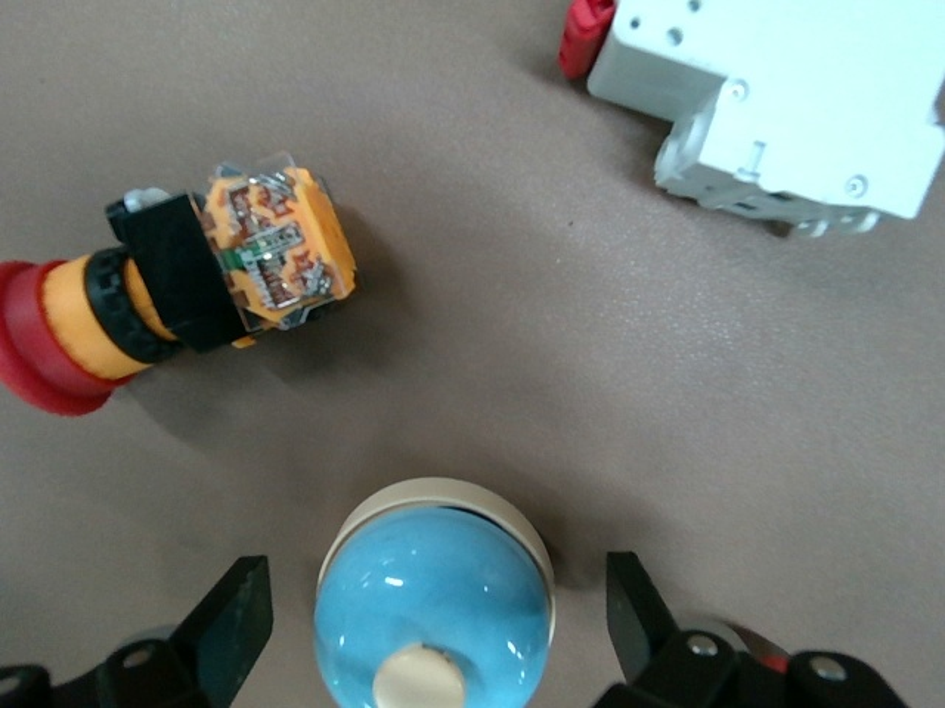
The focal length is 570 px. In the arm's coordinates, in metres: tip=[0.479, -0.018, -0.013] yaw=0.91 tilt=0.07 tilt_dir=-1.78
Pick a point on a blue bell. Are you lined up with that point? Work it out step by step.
Blue bell: at (434, 605)
Spot straight below the gripper: (438, 564)
Error right in the image: about 0.003 m
Error up in the image: about 0.010 m, after correcting for the viewing angle (in raw pixels, the point is below the landing spot)
Image right, in the arm's axes = (cos(yaw), sin(yaw)) = (cos(0.91), sin(0.91)) = (0.614, 0.790)
Image up, in the arm's axes = (-sin(yaw), cos(yaw)) = (-0.790, 0.614)
Move = error right * image right + error up * image up = 0.003 * (0.614, 0.790) + 0.010 * (-0.790, 0.614) = (-0.006, 0.009) m
Target = tip + move = (0.479, -0.018) + (-0.006, 0.009) = (0.473, -0.009) m
Distance to move = sqrt((-0.006)^2 + 0.009^2) = 0.011 m
Lined up (within 0.02 m)? 0.011 < 0.02, so yes
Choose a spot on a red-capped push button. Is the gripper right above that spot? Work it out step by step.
Red-capped push button: at (177, 288)
Spot straight below the gripper: (438, 564)
Error right in the image: about -0.050 m
Error up in the image: about 0.080 m
Image right, in the arm's axes = (cos(yaw), sin(yaw)) = (cos(0.91), sin(0.91)) = (0.614, 0.790)
Image up, in the arm's axes = (-sin(yaw), cos(yaw)) = (-0.790, 0.614)
Move = error right * image right + error up * image up = -0.050 * (0.614, 0.790) + 0.080 * (-0.790, 0.614) = (-0.094, 0.010) m
Target = tip + move = (0.479, -0.018) + (-0.094, 0.010) = (0.385, -0.008) m
Distance to move = sqrt((-0.094)^2 + 0.010^2) = 0.095 m
Lined up (within 0.02 m)? 0.095 >= 0.02, so no
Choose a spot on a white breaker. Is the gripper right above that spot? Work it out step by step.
White breaker: at (775, 111)
Spot straight below the gripper: (438, 564)
Error right in the image: about 0.069 m
Error up in the image: about 0.112 m
Image right, in the arm's axes = (cos(yaw), sin(yaw)) = (cos(0.91), sin(0.91)) = (0.614, 0.790)
Image up, in the arm's axes = (-sin(yaw), cos(yaw)) = (-0.790, 0.614)
Move = error right * image right + error up * image up = 0.069 * (0.614, 0.790) + 0.112 * (-0.790, 0.614) = (-0.046, 0.123) m
Target = tip + move = (0.479, -0.018) + (-0.046, 0.123) = (0.433, 0.105) m
Distance to move = sqrt((-0.046)^2 + 0.123^2) = 0.131 m
Lined up (within 0.02 m)? 0.131 >= 0.02, so no
